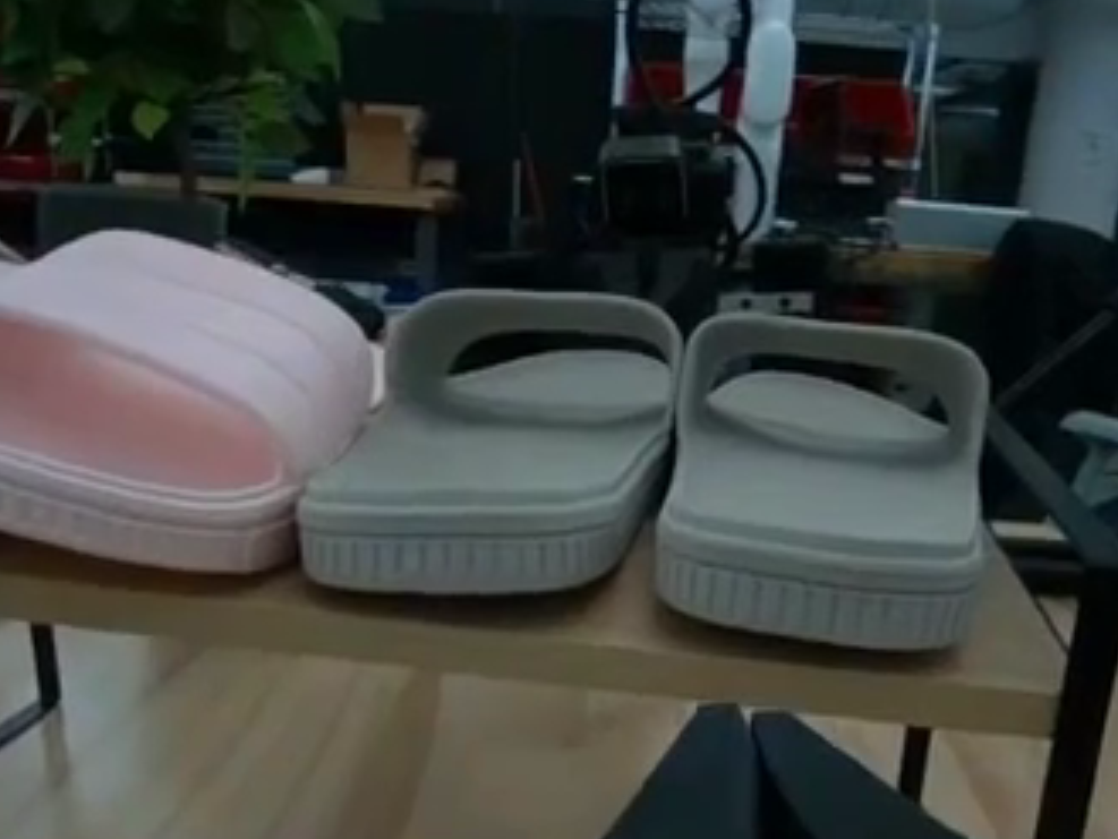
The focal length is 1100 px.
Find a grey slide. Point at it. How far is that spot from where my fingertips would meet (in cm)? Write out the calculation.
Where the fingertips would meet: at (751, 772), depth ≈ 11.0 cm
Grey slide: at (820, 524), depth ≈ 26.0 cm
Forward = object depth - fingertip depth = 26.0 - 11.0 = 15.0 cm
Right of the fingertips ≈ 3.0 cm
Down from the fingertips ≈ -3.2 cm
Distance = √(forward² + right² + down²) = √(15.0² + 3.0² + (-3.2)²) = 15.6 cm
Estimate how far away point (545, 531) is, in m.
0.26
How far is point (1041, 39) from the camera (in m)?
4.45
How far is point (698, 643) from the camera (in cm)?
26.0
